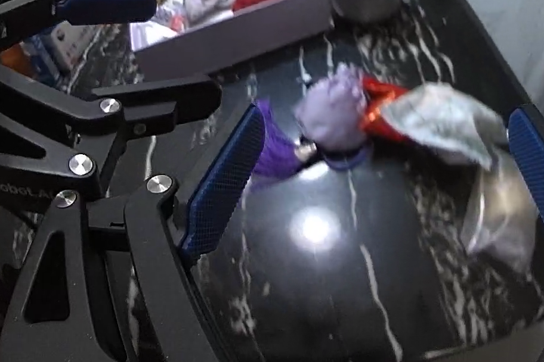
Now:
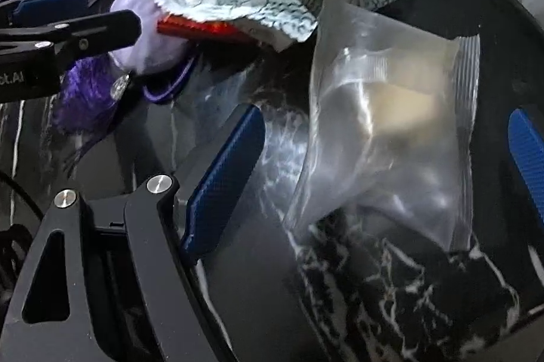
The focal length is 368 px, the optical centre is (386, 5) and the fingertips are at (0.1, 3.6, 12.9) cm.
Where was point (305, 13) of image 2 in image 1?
[487, 154]
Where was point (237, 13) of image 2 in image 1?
[449, 145]
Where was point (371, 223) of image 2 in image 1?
[481, 257]
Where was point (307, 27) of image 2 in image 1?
[486, 160]
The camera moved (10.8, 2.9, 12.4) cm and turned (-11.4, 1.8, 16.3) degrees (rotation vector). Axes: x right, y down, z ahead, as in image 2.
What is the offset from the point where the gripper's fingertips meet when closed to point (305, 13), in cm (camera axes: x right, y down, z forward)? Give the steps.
Match in image 1: (487, 154)
Lens distortion: too large to triangulate
Depth ≈ 12.4 cm
Right of the camera = (x − centre x) × depth ÷ focal length = (305 − 386) × 12.4 ÷ 368 = -2.7 cm
Down from the camera = (y − centre y) × depth ÷ focal length = (13 − 5) × 12.4 ÷ 368 = 0.3 cm
Offset = (right, down, depth) − fingertips = (-2.7, 0.3, 12.4) − (0.1, 3.6, 12.9) = (-2.8, -3.3, -0.5) cm
Between the fingers? no
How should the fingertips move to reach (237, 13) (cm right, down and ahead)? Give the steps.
Match in image 1: (449, 145)
Lens distortion: too large to triangulate
Depth ≈ 12.6 cm
Right of the camera ≈ -5.4 cm
Down from the camera ≈ 0.3 cm
Offset = (right, down, depth) − fingertips = (-5.4, 0.3, 12.6) − (0.1, 3.6, 12.9) = (-5.5, -3.3, -0.3) cm
Between the fingers? no
